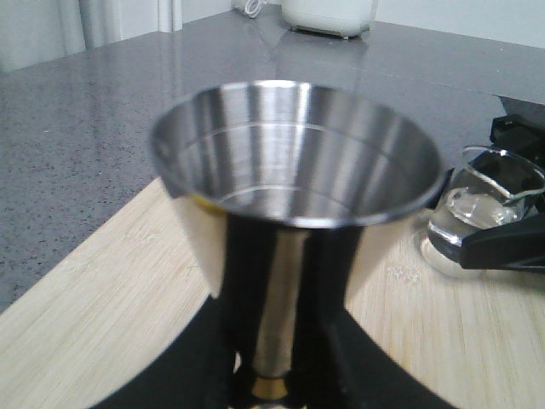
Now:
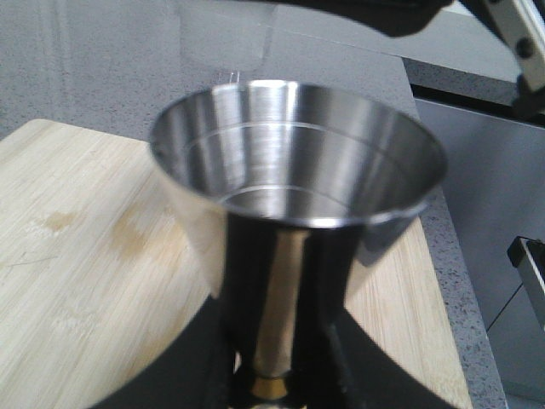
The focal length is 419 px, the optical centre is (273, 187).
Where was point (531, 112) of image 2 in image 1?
moved
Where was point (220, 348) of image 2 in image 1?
on the gripper
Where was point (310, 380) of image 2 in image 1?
on the gripper
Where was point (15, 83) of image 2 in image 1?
hidden
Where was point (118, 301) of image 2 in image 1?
hidden
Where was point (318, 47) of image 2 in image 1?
[413, 88]
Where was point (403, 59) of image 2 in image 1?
[500, 97]
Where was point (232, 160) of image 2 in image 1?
moved
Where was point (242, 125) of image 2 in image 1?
moved
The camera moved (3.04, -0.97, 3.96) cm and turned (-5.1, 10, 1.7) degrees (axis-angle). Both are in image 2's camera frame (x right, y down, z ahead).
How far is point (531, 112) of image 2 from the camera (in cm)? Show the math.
In image 1: it moved, so can't triangulate
Depth ≈ 10.2 cm
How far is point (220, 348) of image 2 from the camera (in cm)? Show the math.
In image 1: it moves with the camera, so can't triangulate
Depth ≈ 7.6 cm
